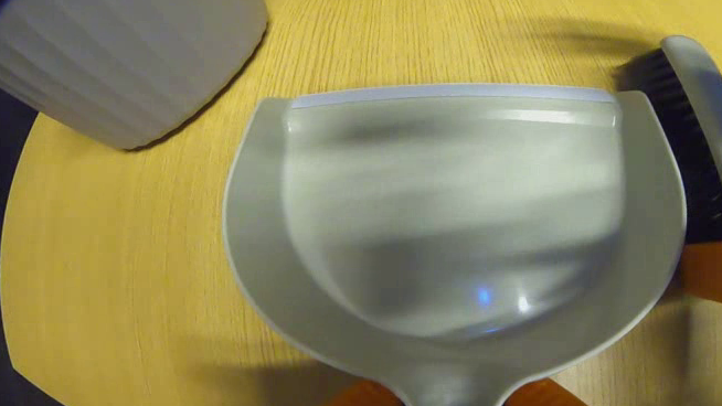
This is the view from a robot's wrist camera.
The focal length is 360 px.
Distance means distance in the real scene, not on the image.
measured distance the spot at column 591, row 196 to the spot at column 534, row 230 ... 3.8 cm
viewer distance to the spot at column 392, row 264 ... 17.2 cm
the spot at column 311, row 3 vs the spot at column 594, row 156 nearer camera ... The spot at column 594, row 156
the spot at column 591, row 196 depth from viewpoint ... 15.4 cm
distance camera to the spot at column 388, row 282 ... 16.9 cm
